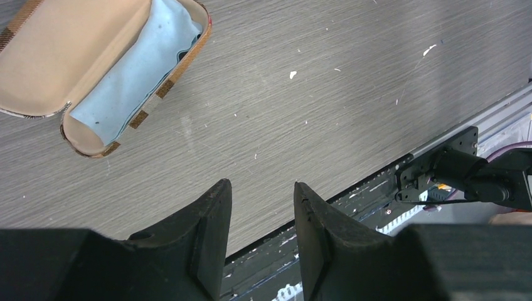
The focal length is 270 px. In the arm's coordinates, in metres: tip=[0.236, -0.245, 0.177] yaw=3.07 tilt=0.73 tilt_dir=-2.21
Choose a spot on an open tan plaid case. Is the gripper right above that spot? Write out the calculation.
Open tan plaid case: at (37, 63)
Going straight down, the gripper lands at: (197, 131)
Gap right in the picture ≈ -0.119 m
Gap up in the picture ≈ 0.067 m
Picture right, in the arm's axes = (cos(yaw), sin(yaw)) = (cos(3.07), sin(3.07)) = (-0.997, 0.072)
Picture up, in the arm's axes = (-sin(yaw), cos(yaw)) = (-0.072, -0.997)
Move = gap right * picture right + gap up * picture up = -0.119 * (-0.997, 0.072) + 0.067 * (-0.072, -0.997) = (0.114, -0.075) m
Target = tip + move = (0.236, -0.245) + (0.114, -0.075) = (0.350, -0.320) m
Length of the move = sqrt(0.114^2 + (-0.075)^2) = 0.136 m
Lined up (within 0.02 m)? 0.136 >= 0.02, so no
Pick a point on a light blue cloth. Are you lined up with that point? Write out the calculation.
Light blue cloth: at (138, 69)
Going straight down, the gripper lands at: (197, 131)
Gap right in the picture ≈ -0.052 m
Gap up in the picture ≈ 0.062 m
Picture right, in the arm's axes = (cos(yaw), sin(yaw)) = (cos(3.07), sin(3.07)) = (-0.997, 0.072)
Picture up, in the arm's axes = (-sin(yaw), cos(yaw)) = (-0.072, -0.997)
Move = gap right * picture right + gap up * picture up = -0.052 * (-0.997, 0.072) + 0.062 * (-0.072, -0.997) = (0.047, -0.066) m
Target = tip + move = (0.236, -0.245) + (0.047, -0.066) = (0.283, -0.311) m
Length of the move = sqrt(0.047^2 + (-0.066)^2) = 0.081 m
Lined up (within 0.02 m)? 0.081 >= 0.02, so no
